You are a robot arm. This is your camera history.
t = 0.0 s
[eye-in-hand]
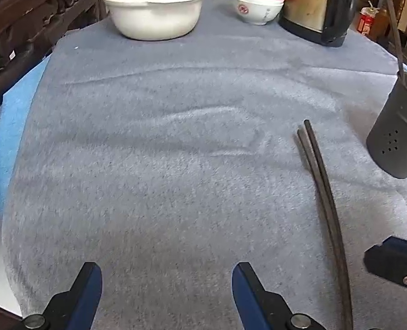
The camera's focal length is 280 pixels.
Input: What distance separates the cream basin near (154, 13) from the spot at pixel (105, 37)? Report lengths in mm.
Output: Close to 119 millimeters.
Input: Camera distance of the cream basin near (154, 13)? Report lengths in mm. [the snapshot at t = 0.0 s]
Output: About 391 millimeters.
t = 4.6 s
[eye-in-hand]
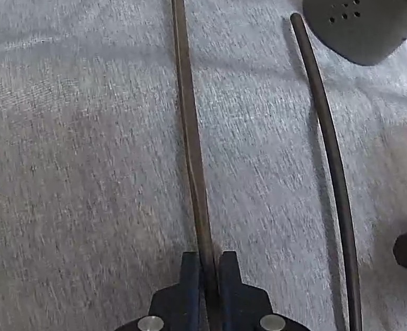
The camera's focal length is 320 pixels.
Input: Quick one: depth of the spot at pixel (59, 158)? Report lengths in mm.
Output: Close to 128 millimeters.
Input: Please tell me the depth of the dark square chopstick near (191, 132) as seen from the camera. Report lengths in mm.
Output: It's roughly 145 millimeters from the lens.
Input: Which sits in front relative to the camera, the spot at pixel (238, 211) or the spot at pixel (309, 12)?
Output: It's the spot at pixel (238, 211).
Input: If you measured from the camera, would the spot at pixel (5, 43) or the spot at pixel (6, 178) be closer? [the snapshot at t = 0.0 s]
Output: Closer: the spot at pixel (6, 178)
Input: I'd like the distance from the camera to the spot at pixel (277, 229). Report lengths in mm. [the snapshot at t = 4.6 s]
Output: Maybe 142 millimeters.
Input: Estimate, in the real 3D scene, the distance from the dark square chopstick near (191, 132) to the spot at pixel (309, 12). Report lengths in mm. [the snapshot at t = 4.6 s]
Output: Straight line: 128 millimeters.
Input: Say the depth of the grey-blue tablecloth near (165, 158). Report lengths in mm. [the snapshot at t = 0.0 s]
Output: 256 millimeters or so.
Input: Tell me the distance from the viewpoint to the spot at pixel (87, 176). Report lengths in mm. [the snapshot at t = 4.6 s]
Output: Roughly 129 millimeters.
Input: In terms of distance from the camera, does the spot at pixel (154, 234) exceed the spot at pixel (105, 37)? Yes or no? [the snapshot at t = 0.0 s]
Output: no
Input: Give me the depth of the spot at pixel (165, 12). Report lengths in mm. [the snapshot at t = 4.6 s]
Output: The spot at pixel (165, 12) sits about 171 millimeters away.
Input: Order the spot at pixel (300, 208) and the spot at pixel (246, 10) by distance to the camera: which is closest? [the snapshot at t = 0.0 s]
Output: The spot at pixel (300, 208) is closer.
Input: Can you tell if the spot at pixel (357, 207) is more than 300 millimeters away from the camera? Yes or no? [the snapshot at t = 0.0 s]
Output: no
